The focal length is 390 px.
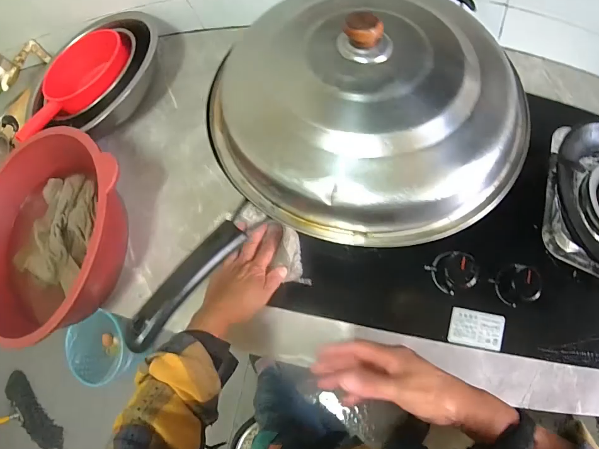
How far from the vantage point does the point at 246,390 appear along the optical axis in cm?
132.8

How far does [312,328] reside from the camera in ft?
1.664

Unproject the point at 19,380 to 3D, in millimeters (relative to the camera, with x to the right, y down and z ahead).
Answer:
(-1488, 788, 1512)

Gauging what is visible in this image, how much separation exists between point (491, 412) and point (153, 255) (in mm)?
534

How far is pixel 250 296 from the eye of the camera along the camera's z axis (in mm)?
468

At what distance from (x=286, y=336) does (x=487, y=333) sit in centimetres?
27.6

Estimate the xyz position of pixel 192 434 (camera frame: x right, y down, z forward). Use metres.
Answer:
(-0.102, 0.199, 0.317)

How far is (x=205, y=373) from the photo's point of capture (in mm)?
353

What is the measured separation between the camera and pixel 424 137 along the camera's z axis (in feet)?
1.096

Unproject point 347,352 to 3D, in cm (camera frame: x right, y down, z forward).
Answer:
(4.8, 12.3, 35.7)

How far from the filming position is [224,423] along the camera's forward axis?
1288 mm

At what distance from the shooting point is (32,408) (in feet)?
4.806

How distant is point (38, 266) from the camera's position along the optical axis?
60.3 cm

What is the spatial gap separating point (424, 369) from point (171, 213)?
474 mm

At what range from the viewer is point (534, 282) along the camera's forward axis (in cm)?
45.1
